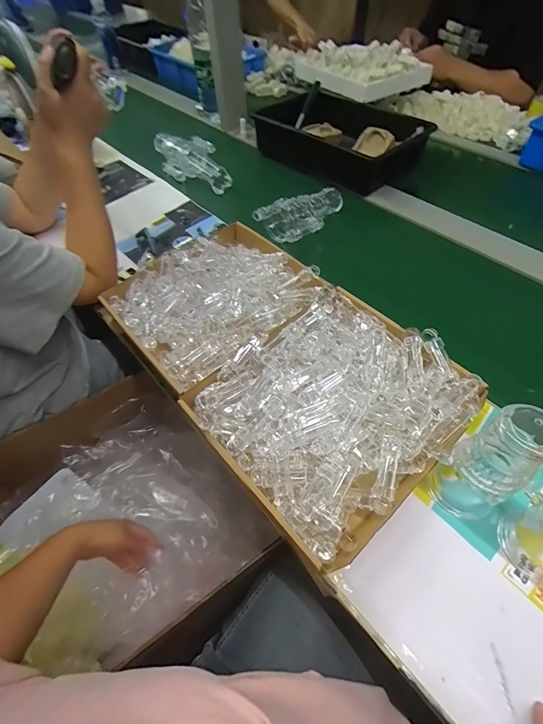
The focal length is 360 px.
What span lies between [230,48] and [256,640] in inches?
53.24

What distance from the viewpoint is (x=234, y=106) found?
1111 millimetres

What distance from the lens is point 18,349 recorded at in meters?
0.594

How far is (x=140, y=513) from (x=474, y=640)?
0.522 m

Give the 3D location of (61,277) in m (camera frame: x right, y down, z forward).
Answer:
(-0.343, -0.138, 0.582)

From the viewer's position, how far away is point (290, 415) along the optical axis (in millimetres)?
435

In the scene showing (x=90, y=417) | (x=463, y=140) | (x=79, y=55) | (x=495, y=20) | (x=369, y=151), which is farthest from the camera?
(x=495, y=20)

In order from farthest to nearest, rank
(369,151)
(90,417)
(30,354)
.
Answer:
(369,151) > (90,417) > (30,354)

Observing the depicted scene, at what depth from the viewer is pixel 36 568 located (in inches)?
18.62

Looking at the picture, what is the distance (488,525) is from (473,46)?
4.934ft

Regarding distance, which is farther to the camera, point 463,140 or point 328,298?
point 463,140

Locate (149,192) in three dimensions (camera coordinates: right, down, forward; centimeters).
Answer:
(-32.2, -44.7, 94.0)

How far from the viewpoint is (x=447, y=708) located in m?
0.335

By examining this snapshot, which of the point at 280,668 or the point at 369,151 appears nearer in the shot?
the point at 280,668

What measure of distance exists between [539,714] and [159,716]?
1.104ft

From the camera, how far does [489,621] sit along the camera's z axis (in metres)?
0.371

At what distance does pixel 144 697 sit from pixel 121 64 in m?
1.974

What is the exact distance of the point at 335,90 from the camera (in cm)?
100.6

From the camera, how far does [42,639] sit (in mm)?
544

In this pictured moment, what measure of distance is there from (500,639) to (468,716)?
2.96 inches

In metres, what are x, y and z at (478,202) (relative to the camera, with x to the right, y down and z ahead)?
(0.536, -0.413, 0.920)

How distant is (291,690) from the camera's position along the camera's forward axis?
382 mm

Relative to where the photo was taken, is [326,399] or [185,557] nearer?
[326,399]
